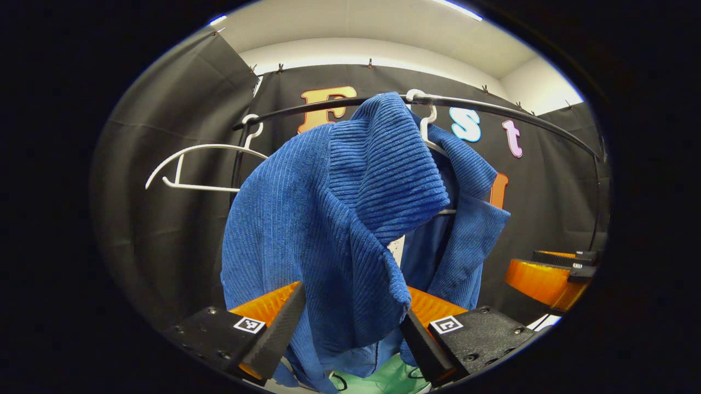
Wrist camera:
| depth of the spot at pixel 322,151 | 0.139 m |
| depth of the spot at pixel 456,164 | 0.197 m |
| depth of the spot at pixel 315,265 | 0.135 m |
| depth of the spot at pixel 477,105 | 0.171 m |
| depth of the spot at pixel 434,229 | 0.246 m |
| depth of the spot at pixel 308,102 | 0.738 m |
